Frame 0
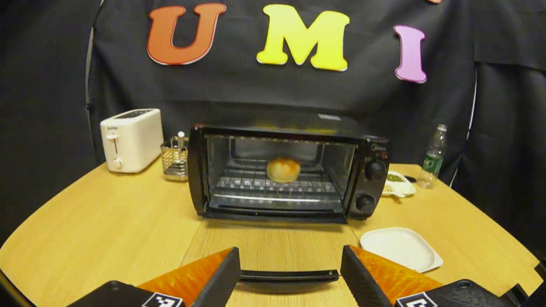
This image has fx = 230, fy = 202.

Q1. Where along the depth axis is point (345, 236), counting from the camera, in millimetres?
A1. 343 mm.

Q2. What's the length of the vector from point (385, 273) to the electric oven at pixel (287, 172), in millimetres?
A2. 336 mm.

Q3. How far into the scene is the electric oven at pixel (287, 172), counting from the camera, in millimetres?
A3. 427 mm.

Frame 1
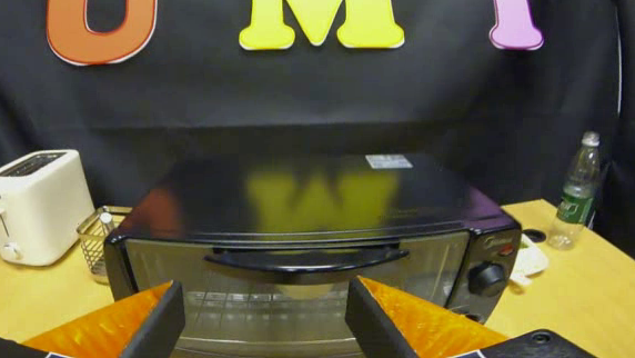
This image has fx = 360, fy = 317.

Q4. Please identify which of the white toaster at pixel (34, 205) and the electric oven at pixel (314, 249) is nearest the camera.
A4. The electric oven.

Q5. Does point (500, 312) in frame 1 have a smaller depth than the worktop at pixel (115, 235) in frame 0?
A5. No.

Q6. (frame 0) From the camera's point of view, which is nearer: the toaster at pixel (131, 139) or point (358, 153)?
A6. Point (358, 153).

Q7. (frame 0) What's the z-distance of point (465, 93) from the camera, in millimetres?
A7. 688 mm.

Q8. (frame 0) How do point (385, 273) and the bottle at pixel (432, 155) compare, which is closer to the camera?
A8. Point (385, 273).

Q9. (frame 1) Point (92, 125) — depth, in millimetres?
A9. 591 mm.

